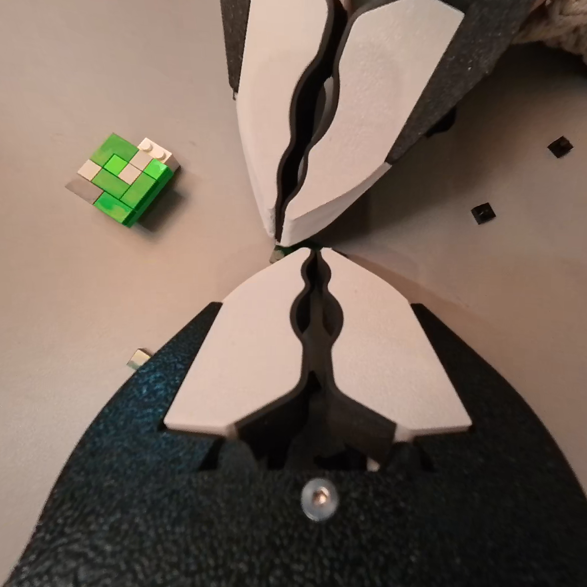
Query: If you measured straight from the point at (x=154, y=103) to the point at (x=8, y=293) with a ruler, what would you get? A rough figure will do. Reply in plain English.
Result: Taking depth into account, the point at (x=154, y=103) and the point at (x=8, y=293) are 11 centimetres apart.
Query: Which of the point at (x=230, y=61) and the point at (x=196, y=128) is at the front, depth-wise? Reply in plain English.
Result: The nearer to the camera, of the point at (x=230, y=61) and the point at (x=196, y=128), is the point at (x=230, y=61).
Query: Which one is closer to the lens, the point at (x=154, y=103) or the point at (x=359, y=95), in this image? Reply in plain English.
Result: Of the two, the point at (x=154, y=103) and the point at (x=359, y=95), the one nearest the camera is the point at (x=359, y=95).
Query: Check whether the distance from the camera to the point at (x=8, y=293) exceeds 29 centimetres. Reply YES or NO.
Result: NO
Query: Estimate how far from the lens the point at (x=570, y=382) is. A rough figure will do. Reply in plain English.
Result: From where the picture was taken, the point at (x=570, y=382) is about 13 centimetres away.
